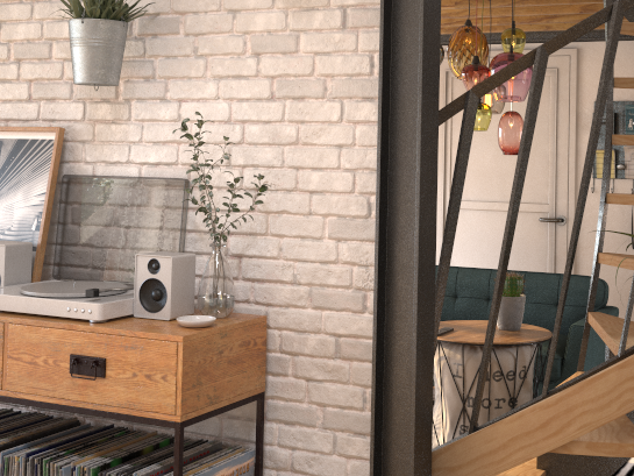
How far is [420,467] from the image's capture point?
3015 mm

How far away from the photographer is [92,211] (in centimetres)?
359

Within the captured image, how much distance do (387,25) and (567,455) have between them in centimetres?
156

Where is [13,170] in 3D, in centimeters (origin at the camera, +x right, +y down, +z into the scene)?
(-105, -24, 370)

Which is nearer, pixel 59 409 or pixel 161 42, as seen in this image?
pixel 59 409

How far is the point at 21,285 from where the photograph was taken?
11.4ft

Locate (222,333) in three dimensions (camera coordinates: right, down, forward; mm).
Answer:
(-267, 269, 3053)

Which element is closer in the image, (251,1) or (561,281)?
(251,1)

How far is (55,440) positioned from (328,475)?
88 cm

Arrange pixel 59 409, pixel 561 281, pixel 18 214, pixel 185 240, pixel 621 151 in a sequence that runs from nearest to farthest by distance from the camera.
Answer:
pixel 59 409 → pixel 185 240 → pixel 18 214 → pixel 561 281 → pixel 621 151

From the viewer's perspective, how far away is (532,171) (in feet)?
25.2

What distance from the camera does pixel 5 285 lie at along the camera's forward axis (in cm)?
345

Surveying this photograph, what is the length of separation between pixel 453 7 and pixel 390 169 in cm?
339

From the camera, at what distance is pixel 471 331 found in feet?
16.9

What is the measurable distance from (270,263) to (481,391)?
76cm

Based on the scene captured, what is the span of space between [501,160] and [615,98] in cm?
99

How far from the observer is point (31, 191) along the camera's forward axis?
3.64 metres

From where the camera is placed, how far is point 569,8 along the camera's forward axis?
6.16 m

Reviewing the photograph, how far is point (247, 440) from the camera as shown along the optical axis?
11.0ft

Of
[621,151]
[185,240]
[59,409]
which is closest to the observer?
[59,409]

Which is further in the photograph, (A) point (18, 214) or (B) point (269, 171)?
(A) point (18, 214)

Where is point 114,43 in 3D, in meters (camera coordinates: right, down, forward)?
(-0.64, -0.62, 3.29)

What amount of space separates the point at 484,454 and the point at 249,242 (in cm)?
96
